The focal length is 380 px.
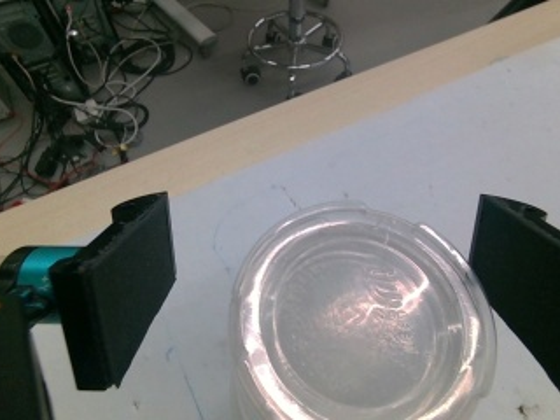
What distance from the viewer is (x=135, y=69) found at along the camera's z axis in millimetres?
1369

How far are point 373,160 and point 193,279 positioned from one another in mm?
178

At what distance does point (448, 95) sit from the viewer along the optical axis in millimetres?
365

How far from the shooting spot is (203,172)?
1.141 feet

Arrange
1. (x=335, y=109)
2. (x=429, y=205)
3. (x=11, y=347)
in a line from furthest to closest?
(x=335, y=109)
(x=429, y=205)
(x=11, y=347)

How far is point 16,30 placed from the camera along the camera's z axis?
1052 mm

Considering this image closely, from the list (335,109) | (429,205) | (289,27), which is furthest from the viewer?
(289,27)

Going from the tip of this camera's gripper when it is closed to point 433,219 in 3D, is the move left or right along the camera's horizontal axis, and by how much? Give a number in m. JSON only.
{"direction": "right", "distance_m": 0.107}

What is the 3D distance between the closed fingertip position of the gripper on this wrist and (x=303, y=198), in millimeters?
195

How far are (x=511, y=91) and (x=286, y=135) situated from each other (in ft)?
0.74

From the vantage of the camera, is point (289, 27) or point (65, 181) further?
point (289, 27)

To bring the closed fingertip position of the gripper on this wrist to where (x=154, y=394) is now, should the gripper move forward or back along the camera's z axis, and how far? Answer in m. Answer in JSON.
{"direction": "forward", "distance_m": 0.120}

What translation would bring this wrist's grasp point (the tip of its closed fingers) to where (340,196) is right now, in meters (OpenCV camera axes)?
(0.037, -0.018, 0.193)

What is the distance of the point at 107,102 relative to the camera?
1.27 metres

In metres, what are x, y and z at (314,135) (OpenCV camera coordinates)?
(0.033, -0.072, 0.368)

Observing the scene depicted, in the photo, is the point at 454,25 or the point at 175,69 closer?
the point at 175,69

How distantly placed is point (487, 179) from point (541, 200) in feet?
0.14

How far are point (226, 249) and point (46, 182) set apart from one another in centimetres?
107.2

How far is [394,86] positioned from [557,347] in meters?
0.37

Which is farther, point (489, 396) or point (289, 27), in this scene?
point (289, 27)

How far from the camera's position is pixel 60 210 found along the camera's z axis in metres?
0.33

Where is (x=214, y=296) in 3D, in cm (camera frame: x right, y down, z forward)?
(-4.6, 6.0, 26.6)

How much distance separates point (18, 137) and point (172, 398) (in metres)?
1.31

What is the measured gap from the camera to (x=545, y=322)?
7.7 cm

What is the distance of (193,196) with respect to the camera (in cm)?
31.1

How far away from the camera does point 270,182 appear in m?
0.32

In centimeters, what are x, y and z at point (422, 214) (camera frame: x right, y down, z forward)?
(11.2, 0.3, 29.6)
